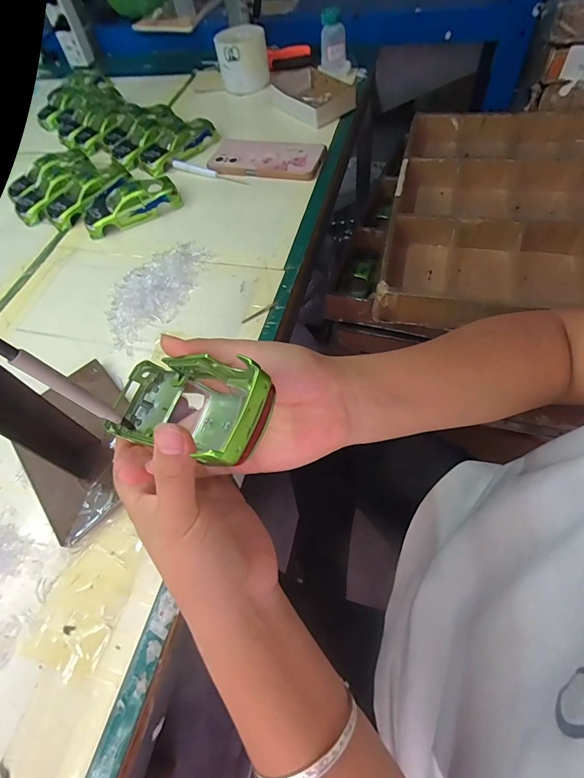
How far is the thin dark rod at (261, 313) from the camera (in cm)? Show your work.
Opposite edges: (241, 322), (275, 304)
Physical size across the line of sight ≈ 4.1 cm
Size in the image = √((275 − 241)² + (322 − 304)²) = 38 px
Focal length ≈ 390 px
Depth = focal length × physical size / size in the image = 390 × 4.1 / 38 = 42.1 cm
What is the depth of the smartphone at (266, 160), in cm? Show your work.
Opposite edges: (211, 157), (322, 163)
Physical size across the line of sight ≈ 15.7 cm
Size in the image = √((322 − 211)² + (163 − 157)²) = 111 px
Depth = focal length × physical size / size in the image = 390 × 15.7 / 111 = 55.2 cm
